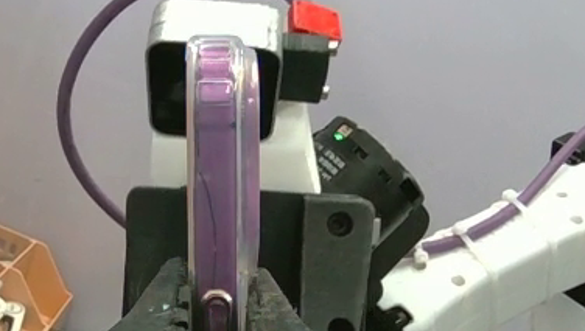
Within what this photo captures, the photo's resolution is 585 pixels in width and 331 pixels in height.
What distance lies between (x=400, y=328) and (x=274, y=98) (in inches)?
6.76

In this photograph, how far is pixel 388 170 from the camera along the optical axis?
296 millimetres

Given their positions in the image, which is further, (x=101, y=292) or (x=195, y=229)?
(x=101, y=292)

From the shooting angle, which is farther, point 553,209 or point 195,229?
point 553,209

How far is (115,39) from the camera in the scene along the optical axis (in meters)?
0.731

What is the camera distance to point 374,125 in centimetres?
75.0

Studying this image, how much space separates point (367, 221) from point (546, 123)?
60.0cm

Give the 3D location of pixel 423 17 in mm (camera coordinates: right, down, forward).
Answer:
(135, -153, 725)

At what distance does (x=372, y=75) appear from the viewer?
0.739 meters

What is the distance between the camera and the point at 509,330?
2.715ft

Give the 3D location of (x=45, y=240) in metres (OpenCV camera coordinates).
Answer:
(-0.295, 0.089, 0.777)

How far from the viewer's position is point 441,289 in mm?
367

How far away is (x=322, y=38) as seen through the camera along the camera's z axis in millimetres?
216

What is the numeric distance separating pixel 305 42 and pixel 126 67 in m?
0.562

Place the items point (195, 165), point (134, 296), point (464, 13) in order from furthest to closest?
point (464, 13), point (134, 296), point (195, 165)

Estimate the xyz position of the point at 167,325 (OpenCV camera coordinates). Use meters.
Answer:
(-0.019, 0.025, 0.101)

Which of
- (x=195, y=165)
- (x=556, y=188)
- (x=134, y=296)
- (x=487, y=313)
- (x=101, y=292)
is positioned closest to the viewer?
(x=195, y=165)

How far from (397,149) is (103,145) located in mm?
330

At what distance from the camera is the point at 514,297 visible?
0.393 metres

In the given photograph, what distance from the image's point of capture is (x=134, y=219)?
19.7 cm

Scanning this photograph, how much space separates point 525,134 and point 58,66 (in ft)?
1.694

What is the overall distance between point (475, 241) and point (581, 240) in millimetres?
61

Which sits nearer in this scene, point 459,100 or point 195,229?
point 195,229
